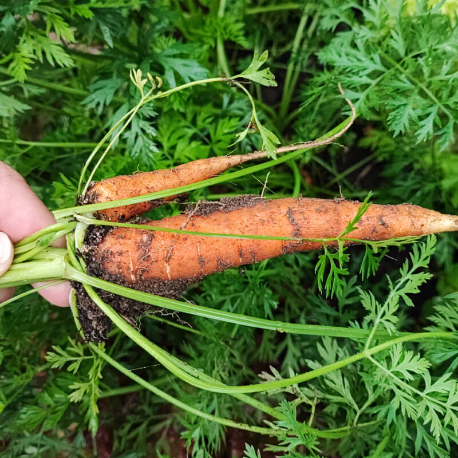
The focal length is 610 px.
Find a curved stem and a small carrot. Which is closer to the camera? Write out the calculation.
Curved stem: at (246, 387), depth ≈ 21.9 cm
Small carrot: at (180, 178), depth ≈ 25.7 cm
Compare the depths: 21.9 < 25.7
Closer: curved stem
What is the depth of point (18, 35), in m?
0.270
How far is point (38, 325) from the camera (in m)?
0.306
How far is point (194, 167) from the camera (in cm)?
25.7
